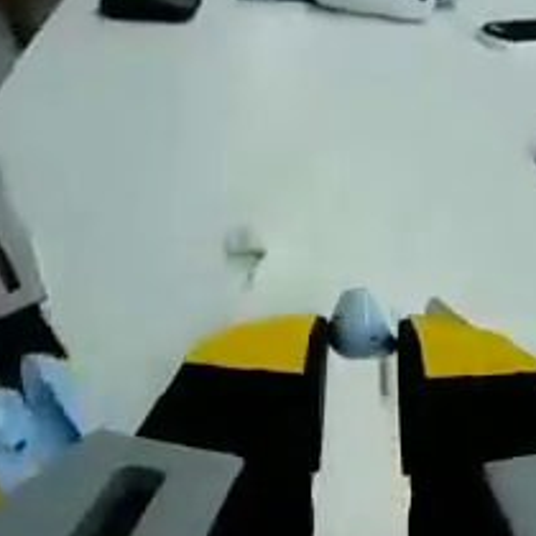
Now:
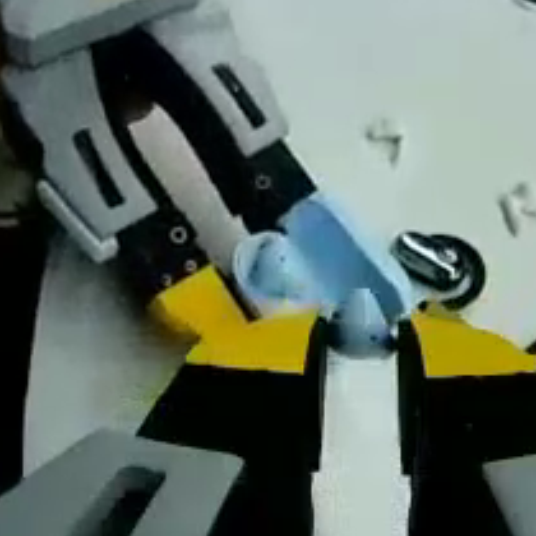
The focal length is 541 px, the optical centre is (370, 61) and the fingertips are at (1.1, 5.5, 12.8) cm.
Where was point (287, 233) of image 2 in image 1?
[24, 394]
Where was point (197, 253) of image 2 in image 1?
out of view
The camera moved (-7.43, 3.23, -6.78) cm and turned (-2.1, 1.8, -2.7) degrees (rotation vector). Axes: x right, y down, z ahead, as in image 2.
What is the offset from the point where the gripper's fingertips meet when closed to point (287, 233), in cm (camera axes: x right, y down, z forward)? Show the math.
Match in image 1: (24, 394)
Lens distortion: too large to triangulate
Depth ≈ 15.9 cm
Right of the camera ≈ -2.6 cm
Down from the camera ≈ 5.3 cm
Offset = (right, down, depth) - fingertips = (-2.6, 5.3, 15.9) - (1.1, 5.5, 12.8) = (-3.7, -0.2, 3.1) cm
Would the fingertips close on that exact spot? no
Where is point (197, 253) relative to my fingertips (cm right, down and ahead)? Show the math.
Match in image 1: out of view, so can't triangulate
Depth ≈ 14.8 cm
Right of the camera ≈ -5.2 cm
Down from the camera ≈ 5.7 cm
Offset = (right, down, depth) - fingertips = (-5.2, 5.7, 14.8) - (1.1, 5.5, 12.8) = (-6.3, 0.2, 2.0) cm
Would the fingertips close on that exact spot? no
